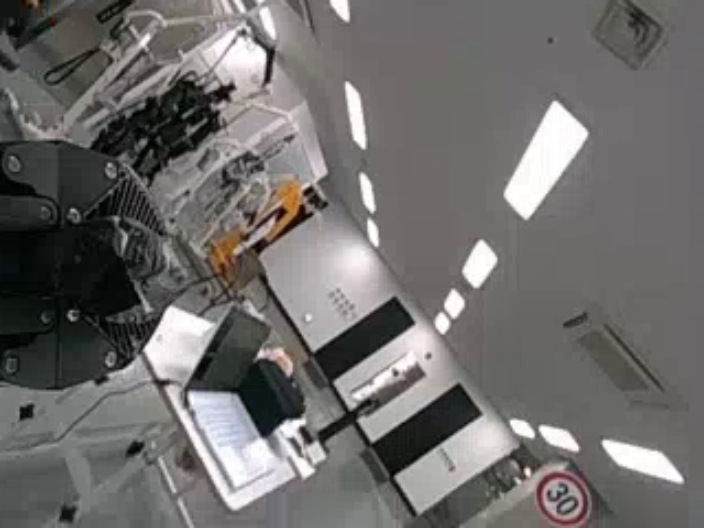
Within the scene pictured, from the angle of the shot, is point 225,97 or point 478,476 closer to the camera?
point 225,97

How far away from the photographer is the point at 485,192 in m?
4.208

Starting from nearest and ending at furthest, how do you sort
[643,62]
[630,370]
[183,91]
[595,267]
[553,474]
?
[643,62] < [183,91] < [595,267] < [630,370] < [553,474]

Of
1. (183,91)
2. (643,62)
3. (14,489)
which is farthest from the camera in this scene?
(183,91)

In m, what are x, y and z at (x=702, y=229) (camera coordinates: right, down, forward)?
(1.669, -0.163, 2.391)

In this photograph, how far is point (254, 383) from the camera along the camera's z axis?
4.571 ft

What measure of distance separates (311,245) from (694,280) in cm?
639.3

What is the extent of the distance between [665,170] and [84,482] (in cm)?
265.5

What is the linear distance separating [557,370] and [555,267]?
180.4cm

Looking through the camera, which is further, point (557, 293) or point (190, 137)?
point (557, 293)

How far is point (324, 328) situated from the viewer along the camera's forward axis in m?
8.415

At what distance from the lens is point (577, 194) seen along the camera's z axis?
3.095 meters

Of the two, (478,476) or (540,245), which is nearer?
(540,245)

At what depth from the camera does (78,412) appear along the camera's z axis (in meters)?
1.902

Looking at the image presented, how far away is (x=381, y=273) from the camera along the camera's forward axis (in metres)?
8.536

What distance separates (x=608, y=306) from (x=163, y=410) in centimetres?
310.0

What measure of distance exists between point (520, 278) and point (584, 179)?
183.0 centimetres

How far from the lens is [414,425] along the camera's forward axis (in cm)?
866.0

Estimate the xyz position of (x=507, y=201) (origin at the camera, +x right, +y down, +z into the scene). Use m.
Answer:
(1.245, -0.508, 3.959)

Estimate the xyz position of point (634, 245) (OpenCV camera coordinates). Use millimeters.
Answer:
(1644, -110, 2901)

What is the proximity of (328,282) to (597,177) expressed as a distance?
19.661 ft

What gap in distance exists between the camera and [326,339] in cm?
844.1

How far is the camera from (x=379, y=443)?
8592 mm
